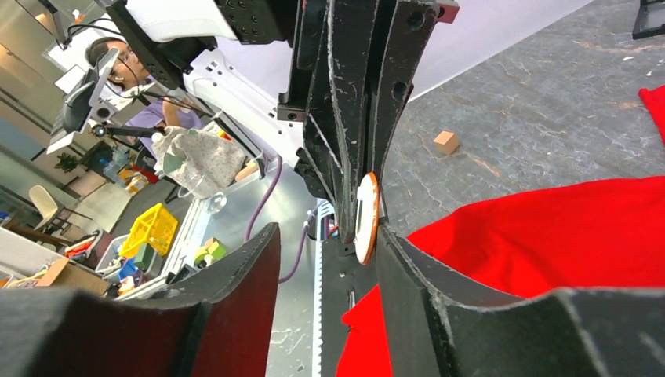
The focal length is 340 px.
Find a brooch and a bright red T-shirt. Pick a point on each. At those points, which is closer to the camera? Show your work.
Brooch: at (366, 216), depth ≈ 15.6 cm
Bright red T-shirt: at (549, 236), depth ≈ 36.0 cm
Comparison: 15.6 < 36.0
Answer: brooch
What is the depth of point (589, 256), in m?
0.33
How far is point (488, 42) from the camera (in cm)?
69.5
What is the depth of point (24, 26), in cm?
382.2
